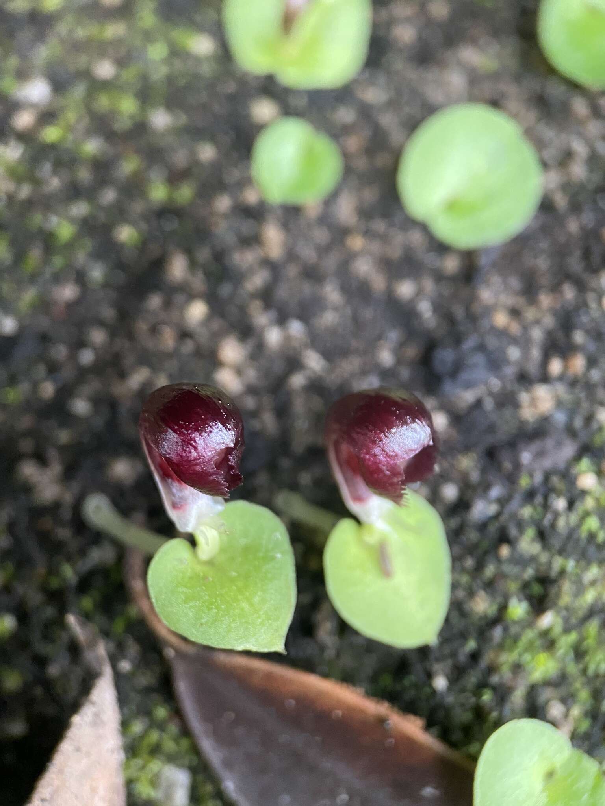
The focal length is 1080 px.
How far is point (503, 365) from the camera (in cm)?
12.7
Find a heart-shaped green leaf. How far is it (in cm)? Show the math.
Pixel: (391, 575)
Endpoints: (391, 646), (409, 491)
Size in the image = sqrt((409 - 391)^2 + (646 - 491)^2) = 156 px
Real size: about 1.6 cm
Distance = focal length * real size / size in the image = 1080 * 1.6 / 156 = 11.1 cm
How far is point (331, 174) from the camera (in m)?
0.14
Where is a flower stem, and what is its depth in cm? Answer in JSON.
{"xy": [118, 525], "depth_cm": 11.4}
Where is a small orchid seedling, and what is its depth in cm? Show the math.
Pixel: (221, 531)
Endpoints: (165, 386), (243, 647)
Size in the image = sqrt((243 - 165)^2 + (647 - 386)^2) = 272 px
Real size: about 2.5 cm
Distance = focal length * real size / size in the image = 1080 * 2.5 / 272 = 9.9 cm
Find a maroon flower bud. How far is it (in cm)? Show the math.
Pixel: (192, 448)
Endpoints: (186, 383), (198, 522)
Size in the image = sqrt((198 - 186)^2 + (522 - 383)^2) = 140 px
Real size: about 1.2 cm
Distance = focal length * real size / size in the image = 1080 * 1.2 / 140 = 9.3 cm
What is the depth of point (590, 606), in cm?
11.4
